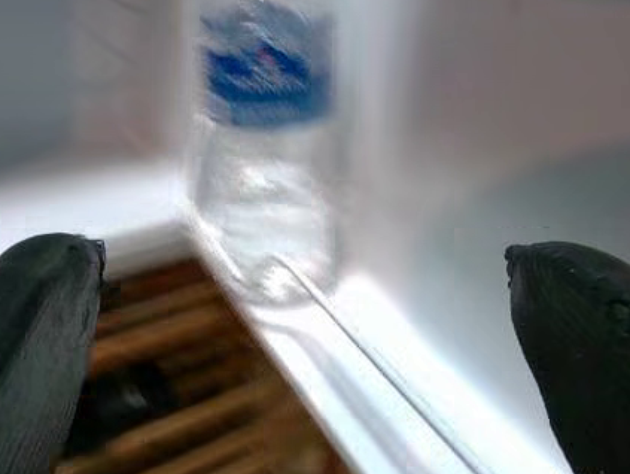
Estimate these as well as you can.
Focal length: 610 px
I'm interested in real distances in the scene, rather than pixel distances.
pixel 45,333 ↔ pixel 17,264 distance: 1.1 centimetres
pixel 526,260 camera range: 9.8 centimetres
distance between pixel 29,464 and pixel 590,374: 7.0 centimetres
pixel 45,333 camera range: 7.2 centimetres
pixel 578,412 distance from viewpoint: 8.5 centimetres
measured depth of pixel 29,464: 6.9 centimetres
